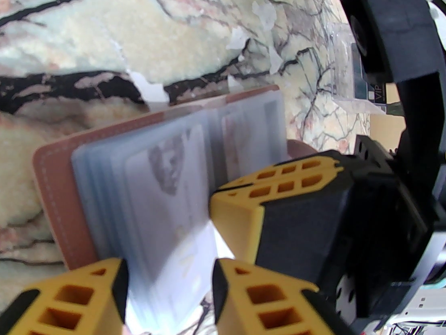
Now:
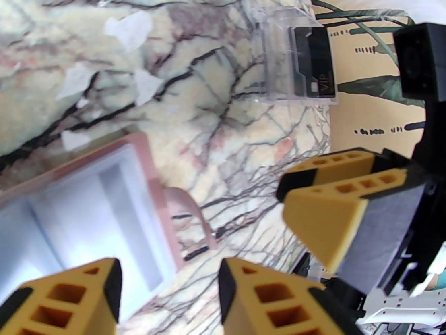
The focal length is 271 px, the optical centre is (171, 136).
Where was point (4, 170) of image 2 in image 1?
[185, 92]
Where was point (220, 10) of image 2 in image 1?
[310, 18]
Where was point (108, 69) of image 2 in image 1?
[255, 38]
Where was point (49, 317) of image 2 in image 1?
on the gripper
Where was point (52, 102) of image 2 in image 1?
[224, 49]
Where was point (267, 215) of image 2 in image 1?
hidden
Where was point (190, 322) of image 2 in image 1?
hidden
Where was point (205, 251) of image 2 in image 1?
hidden
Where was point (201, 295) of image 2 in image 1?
hidden
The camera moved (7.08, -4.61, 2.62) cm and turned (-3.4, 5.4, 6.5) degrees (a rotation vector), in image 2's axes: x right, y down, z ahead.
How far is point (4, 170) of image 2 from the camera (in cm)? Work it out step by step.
In image 1: (185, 92)
Lens distortion: too large to triangulate
Depth by eye ≈ 10.8 cm
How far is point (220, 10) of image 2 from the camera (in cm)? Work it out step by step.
In image 1: (310, 18)
Lens distortion: too large to triangulate
Depth by eye ≈ 23.0 cm
